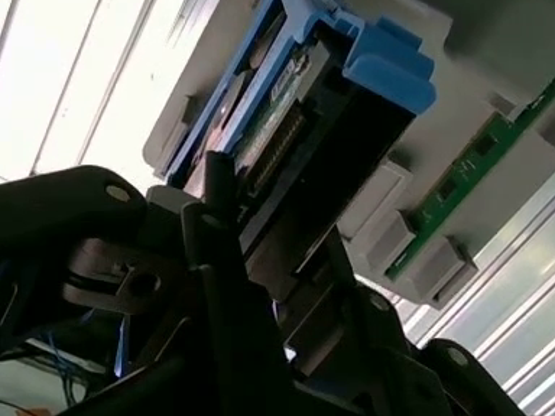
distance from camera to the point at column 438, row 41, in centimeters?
In this image, the depth of the point at column 438, row 41 is roughly 29.9 cm.

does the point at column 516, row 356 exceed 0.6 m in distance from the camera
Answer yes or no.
no

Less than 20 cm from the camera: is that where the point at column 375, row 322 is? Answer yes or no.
yes

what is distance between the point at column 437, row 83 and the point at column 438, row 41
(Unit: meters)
The 3D distance between the point at column 437, row 83 and the point at column 438, row 41 comes to 0.021 m.

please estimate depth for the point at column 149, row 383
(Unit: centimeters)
The estimated depth of the point at column 149, row 383 from the camera is 7.8 cm.

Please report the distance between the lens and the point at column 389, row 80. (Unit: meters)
The camera sees the point at column 389, row 80 at a depth of 0.120 m.

